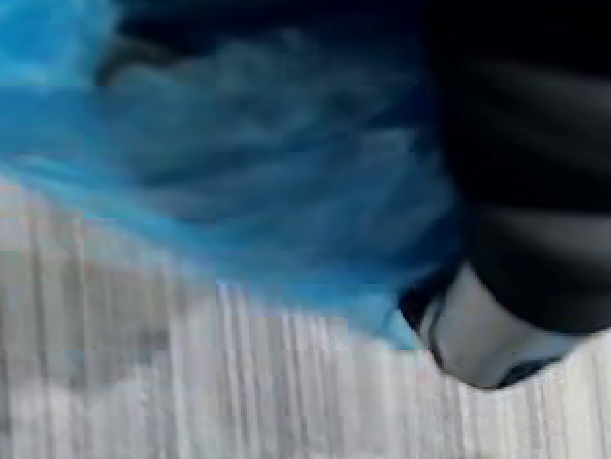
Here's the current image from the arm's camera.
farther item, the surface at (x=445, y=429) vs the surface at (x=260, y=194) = surface at (x=445, y=429)
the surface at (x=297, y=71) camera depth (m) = 0.080
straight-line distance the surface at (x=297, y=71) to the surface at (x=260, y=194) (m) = 0.021
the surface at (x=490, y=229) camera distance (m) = 0.066
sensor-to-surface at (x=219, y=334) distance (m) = 0.571
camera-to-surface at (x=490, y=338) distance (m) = 0.079
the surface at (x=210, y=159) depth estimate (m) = 0.092
